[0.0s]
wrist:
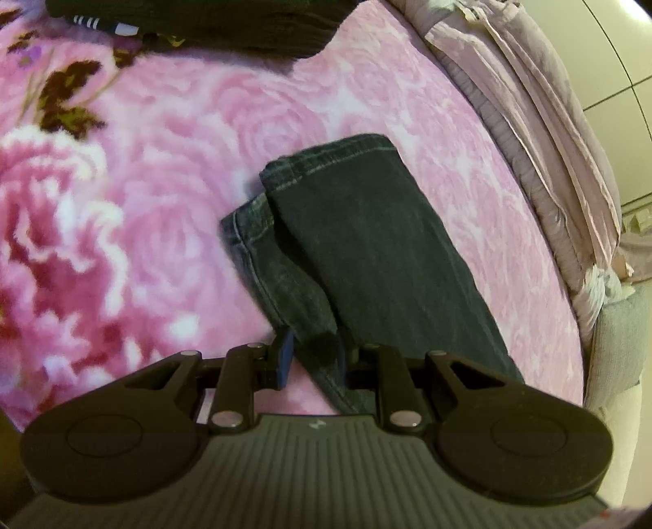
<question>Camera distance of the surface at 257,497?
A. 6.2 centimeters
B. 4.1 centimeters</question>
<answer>B</answer>
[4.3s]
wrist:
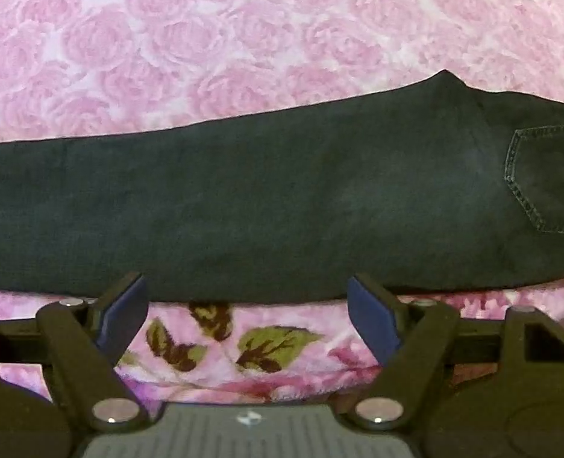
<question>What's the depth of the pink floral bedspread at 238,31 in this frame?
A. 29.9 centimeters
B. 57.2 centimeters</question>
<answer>B</answer>
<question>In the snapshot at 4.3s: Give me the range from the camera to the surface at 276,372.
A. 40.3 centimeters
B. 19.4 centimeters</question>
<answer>A</answer>
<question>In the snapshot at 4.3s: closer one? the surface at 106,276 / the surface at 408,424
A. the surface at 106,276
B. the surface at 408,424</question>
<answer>B</answer>
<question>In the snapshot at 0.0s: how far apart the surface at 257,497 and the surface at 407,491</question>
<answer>2.6 centimeters</answer>
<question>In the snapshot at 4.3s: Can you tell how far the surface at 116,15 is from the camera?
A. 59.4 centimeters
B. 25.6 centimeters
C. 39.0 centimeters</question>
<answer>A</answer>
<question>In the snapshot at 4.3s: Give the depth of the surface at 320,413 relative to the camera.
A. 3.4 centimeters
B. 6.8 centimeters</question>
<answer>B</answer>
